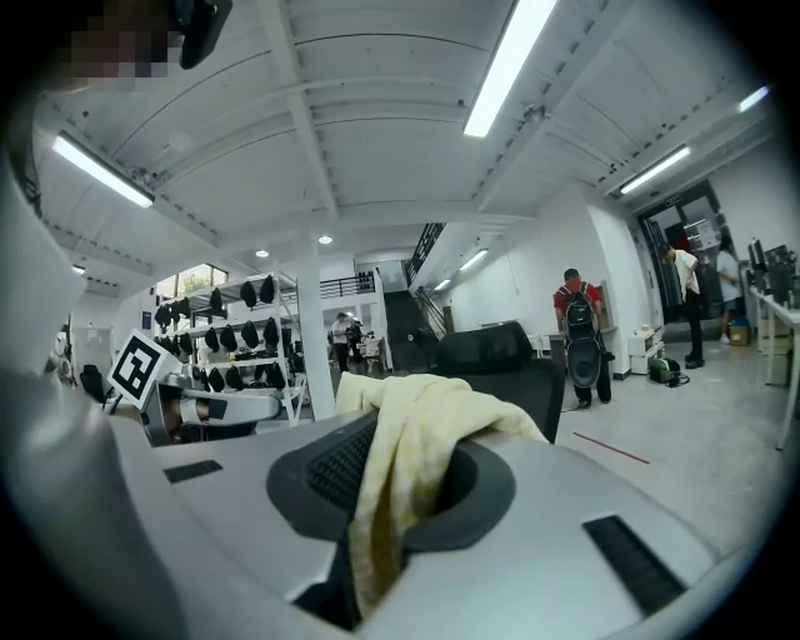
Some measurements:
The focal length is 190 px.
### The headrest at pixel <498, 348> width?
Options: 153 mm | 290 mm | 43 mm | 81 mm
153 mm

